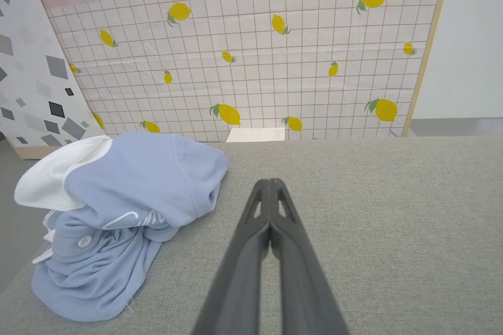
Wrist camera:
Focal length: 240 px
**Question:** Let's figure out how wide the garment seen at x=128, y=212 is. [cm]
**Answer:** About 20.0 cm

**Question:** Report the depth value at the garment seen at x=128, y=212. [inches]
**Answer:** About 8.5 in

